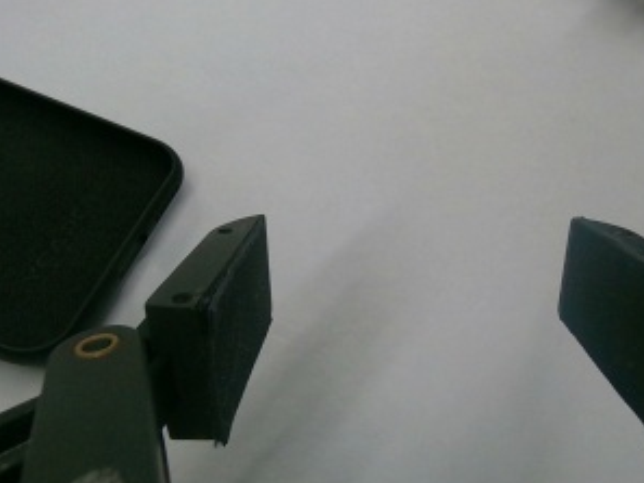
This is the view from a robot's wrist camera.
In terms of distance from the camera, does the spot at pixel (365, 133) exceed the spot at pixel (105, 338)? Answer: Yes
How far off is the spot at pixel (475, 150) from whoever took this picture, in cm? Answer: 19.9 cm
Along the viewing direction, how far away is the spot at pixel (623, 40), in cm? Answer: 25.7 cm
